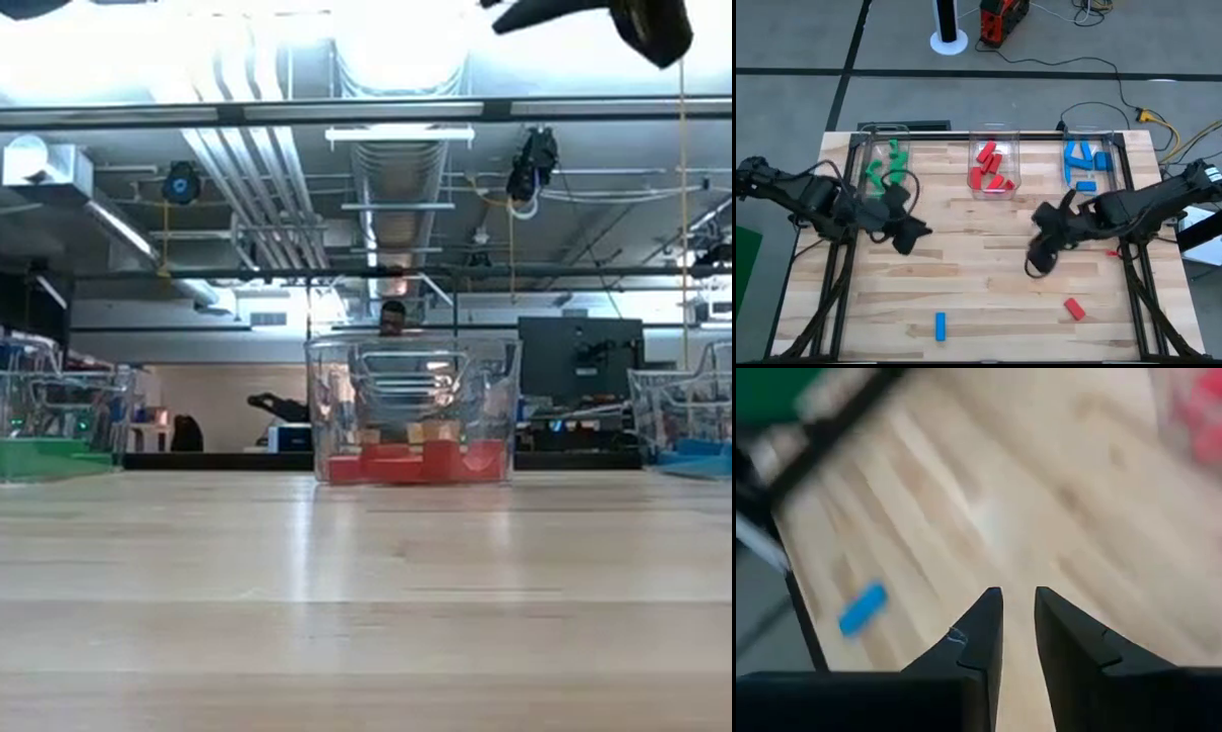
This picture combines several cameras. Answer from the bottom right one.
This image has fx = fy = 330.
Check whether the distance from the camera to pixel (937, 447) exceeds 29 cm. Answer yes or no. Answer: yes
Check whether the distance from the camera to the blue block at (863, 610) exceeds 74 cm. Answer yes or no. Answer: no
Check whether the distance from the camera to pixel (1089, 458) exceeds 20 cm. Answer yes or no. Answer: yes
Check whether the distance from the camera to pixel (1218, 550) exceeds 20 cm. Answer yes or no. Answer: yes
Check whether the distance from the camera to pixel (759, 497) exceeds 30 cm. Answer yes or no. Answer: yes
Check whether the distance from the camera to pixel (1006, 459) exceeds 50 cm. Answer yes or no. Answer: no
